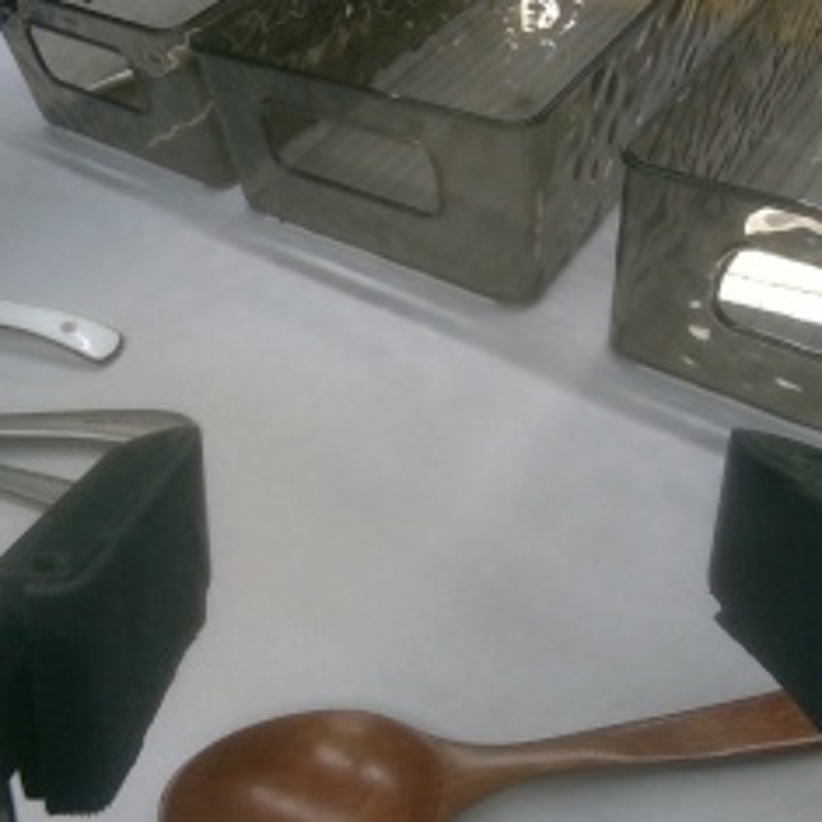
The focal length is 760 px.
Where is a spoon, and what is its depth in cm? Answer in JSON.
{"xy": [351, 778], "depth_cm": 17.3}
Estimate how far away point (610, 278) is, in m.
0.29
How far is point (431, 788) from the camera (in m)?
0.17
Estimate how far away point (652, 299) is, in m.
0.24
